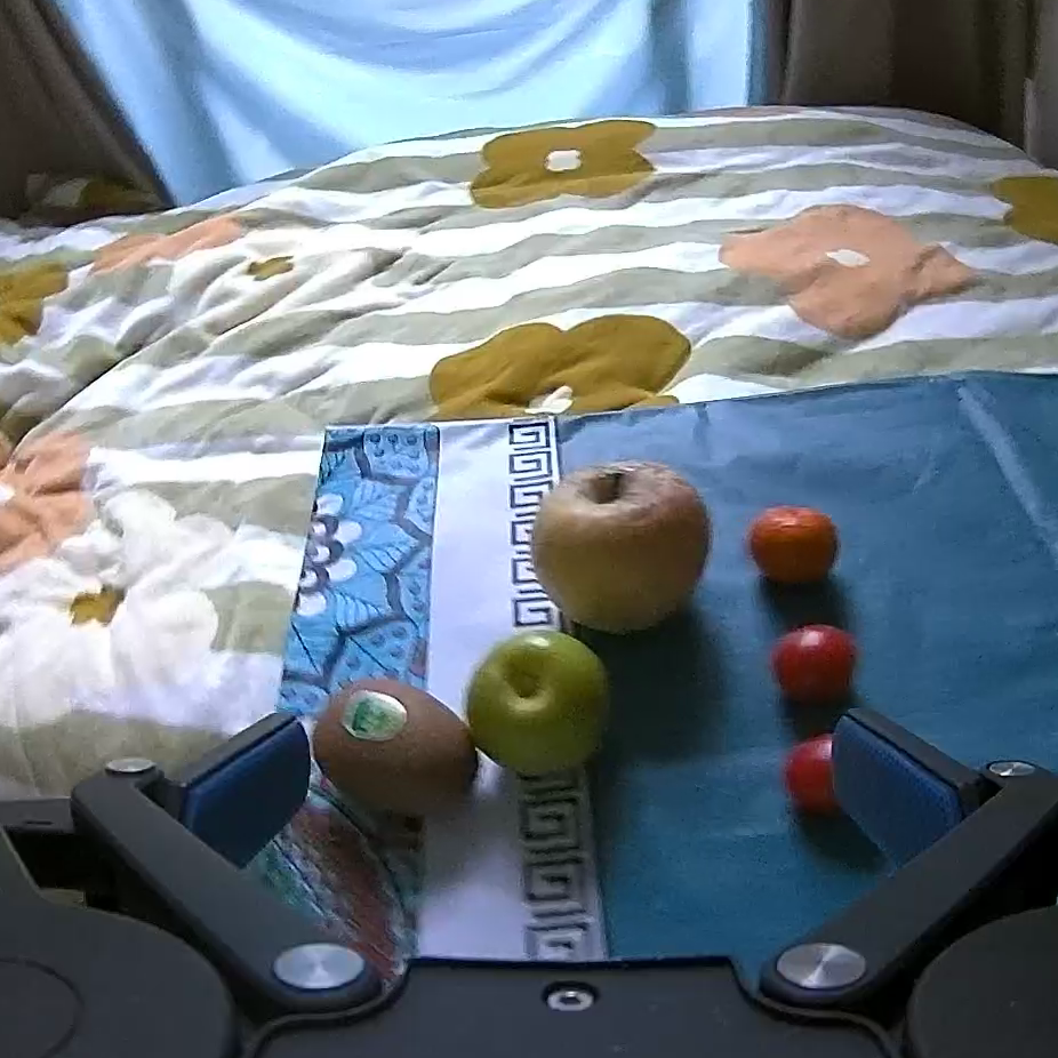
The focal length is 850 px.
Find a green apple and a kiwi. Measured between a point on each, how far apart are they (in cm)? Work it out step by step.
Green apple: pixel (537, 697), depth ≈ 28.8 cm
Kiwi: pixel (391, 748), depth ≈ 28.8 cm
Difference across the image ≈ 5.5 cm
Depth difference = 28.8 − 28.8 = 0.0 cm
Total distance = √(difference across the image² + depth difference²) = √(5.5² + 0.0²) = 5.5 cm
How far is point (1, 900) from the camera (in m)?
0.06
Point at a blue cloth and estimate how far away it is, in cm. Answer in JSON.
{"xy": [277, 11], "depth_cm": 129.6}
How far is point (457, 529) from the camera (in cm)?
41.0
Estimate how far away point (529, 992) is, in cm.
6.1
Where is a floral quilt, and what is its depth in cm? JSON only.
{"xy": [73, 430], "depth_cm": 85.4}
